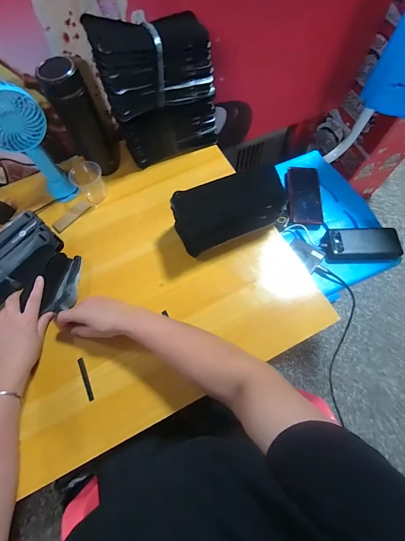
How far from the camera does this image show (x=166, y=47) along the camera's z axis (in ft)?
1.508

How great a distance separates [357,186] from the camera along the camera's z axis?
1.040 meters

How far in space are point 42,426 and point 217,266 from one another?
16.20 inches

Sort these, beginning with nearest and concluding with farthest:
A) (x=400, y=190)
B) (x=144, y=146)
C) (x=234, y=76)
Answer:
1. (x=144, y=146)
2. (x=234, y=76)
3. (x=400, y=190)

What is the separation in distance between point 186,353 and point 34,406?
0.302 m

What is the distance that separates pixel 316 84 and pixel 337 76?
0.087 metres

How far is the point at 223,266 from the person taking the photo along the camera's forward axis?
1.668 feet

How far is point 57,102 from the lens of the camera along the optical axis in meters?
0.458

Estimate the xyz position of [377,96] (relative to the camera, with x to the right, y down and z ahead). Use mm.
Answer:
(405, -402, 604)

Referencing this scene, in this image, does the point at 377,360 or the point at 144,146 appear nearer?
the point at 144,146

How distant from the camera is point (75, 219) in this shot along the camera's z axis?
56.9cm

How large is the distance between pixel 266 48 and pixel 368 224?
553 mm

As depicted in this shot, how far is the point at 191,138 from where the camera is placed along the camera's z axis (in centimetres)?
60.8

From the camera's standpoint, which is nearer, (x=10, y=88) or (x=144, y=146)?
(x=10, y=88)

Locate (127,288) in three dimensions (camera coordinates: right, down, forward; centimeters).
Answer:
(-14.1, 3.4, 48.9)

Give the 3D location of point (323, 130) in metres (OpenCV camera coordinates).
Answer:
(0.490, -0.565, 1.055)

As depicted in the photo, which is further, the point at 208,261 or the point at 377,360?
the point at 377,360

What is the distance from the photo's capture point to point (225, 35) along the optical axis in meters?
0.674

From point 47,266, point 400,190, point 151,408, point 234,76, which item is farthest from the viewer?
point 400,190

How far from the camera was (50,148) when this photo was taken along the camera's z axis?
0.601 meters

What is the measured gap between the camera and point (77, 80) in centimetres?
45.0

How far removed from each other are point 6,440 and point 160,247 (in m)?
0.372

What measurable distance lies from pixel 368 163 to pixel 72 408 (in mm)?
1137
